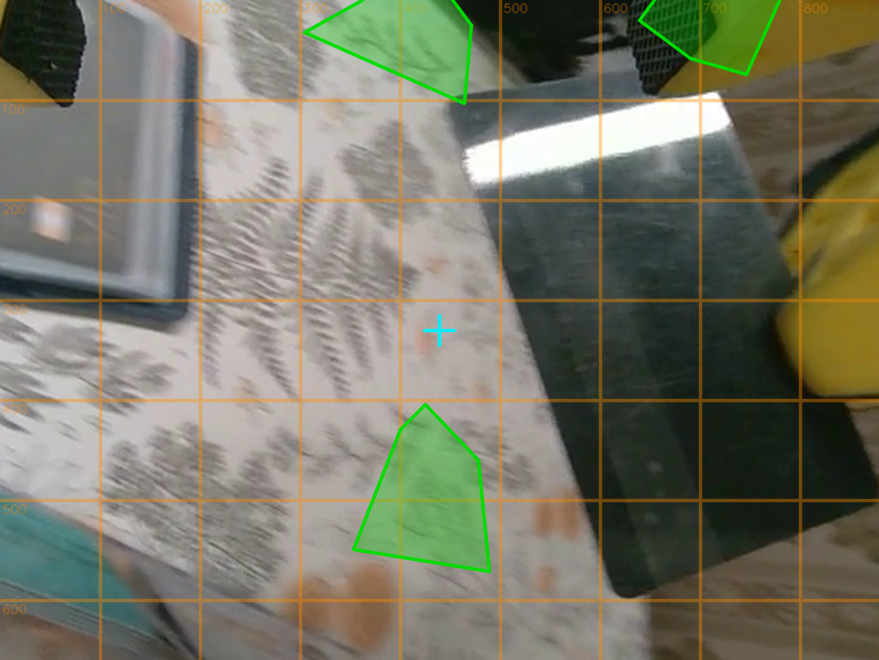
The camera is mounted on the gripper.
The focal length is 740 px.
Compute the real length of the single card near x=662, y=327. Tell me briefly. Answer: 0.083 m or so.
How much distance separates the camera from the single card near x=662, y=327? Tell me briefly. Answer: Close to 0.121 m.
